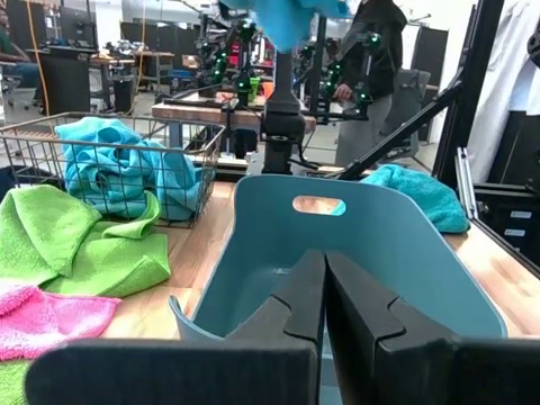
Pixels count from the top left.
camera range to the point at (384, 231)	40.2 cm
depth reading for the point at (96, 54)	507.4 cm
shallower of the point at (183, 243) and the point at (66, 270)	The point at (66, 270)
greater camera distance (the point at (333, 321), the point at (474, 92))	The point at (474, 92)
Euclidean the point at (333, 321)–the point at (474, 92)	76.9 cm
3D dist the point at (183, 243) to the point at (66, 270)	14.8 cm
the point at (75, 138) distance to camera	53.0 cm
